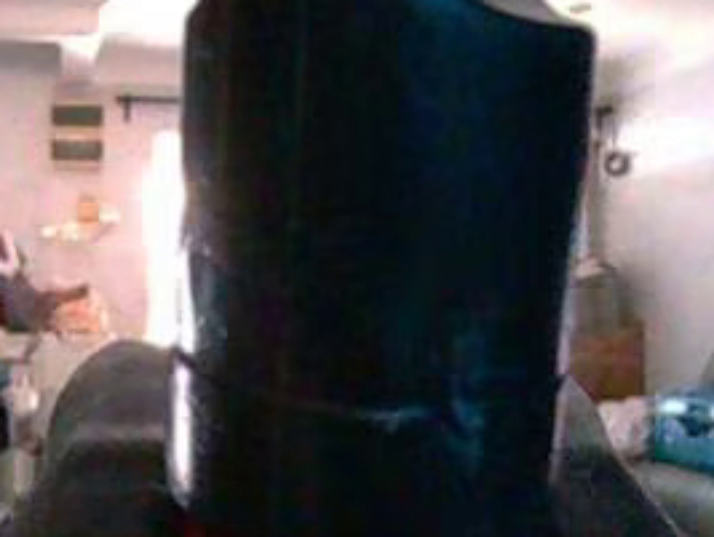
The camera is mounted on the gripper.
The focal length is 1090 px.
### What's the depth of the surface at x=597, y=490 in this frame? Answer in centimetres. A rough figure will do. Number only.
7

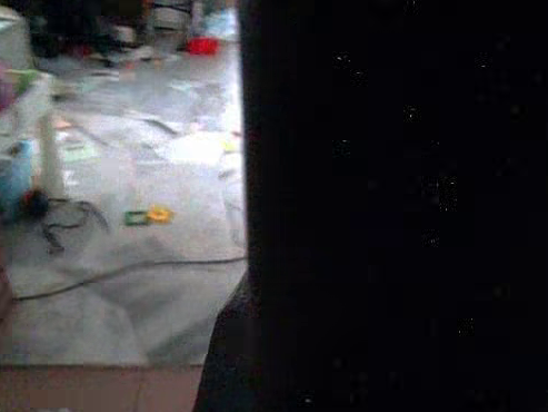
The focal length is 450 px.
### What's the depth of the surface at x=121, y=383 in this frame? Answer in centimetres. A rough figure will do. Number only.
92

